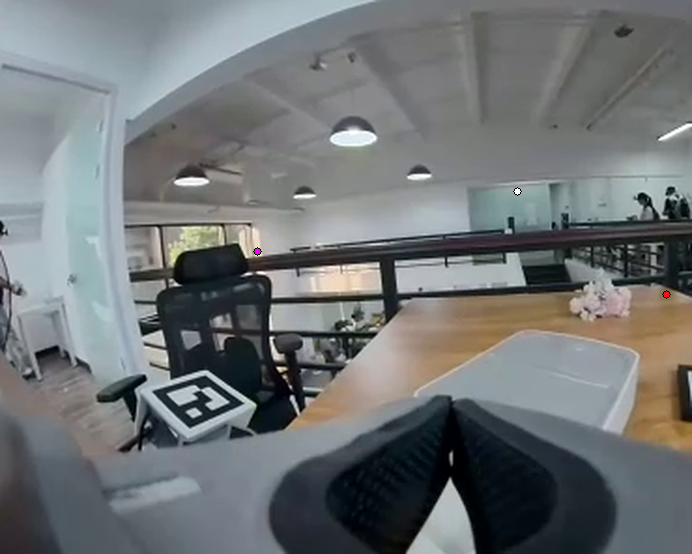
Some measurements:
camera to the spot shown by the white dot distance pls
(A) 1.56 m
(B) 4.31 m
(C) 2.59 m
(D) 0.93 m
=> B
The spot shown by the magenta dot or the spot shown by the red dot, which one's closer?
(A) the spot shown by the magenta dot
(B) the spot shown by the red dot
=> B
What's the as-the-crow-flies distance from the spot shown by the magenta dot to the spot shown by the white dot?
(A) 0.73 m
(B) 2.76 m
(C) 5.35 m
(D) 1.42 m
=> C
